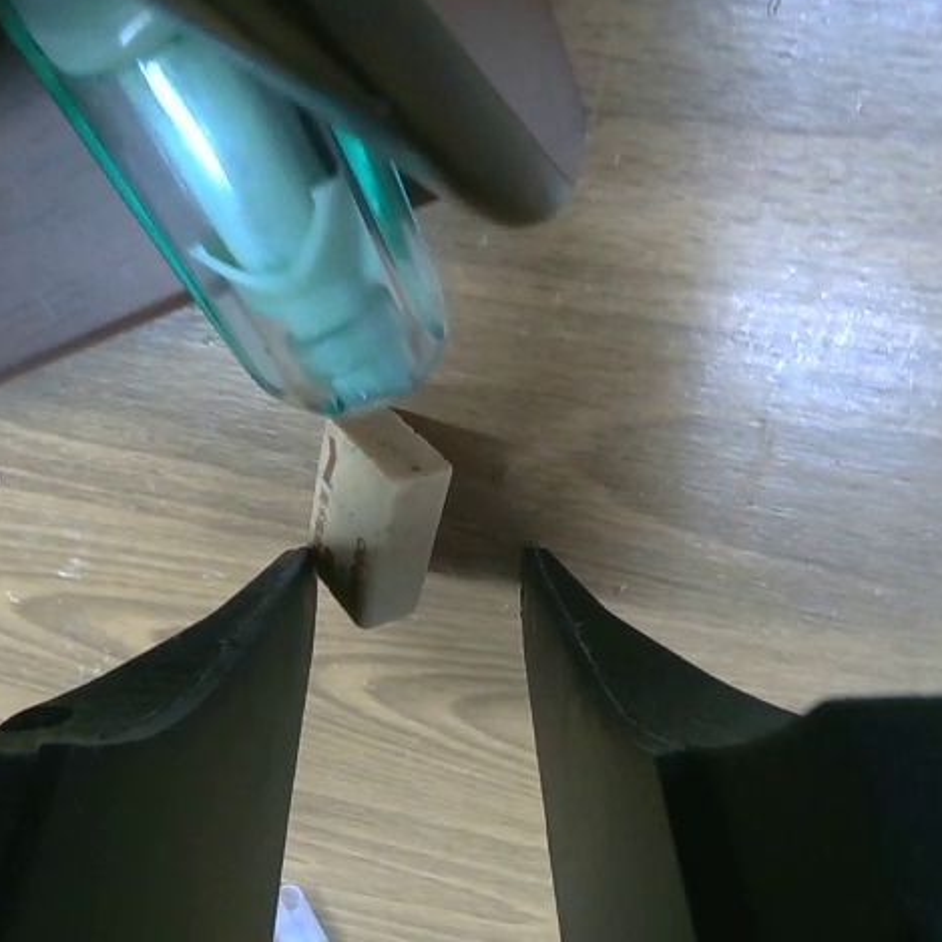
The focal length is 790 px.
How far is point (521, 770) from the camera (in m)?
0.182
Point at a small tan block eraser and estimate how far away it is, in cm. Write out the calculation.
Position in the image: (380, 501)
Opposite edges: (354, 621), (395, 415)
Size in the image = √((395 - 354)² + (621 - 415)²) = 210 px
True size ≈ 3.7 cm
Depth = focal length × true size / size in the image = 790 × 3.7 / 210 = 13.9 cm
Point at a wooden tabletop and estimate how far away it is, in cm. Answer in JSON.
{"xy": [846, 340], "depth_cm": 12.0}
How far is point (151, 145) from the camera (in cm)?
6.4
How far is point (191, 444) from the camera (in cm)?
15.2
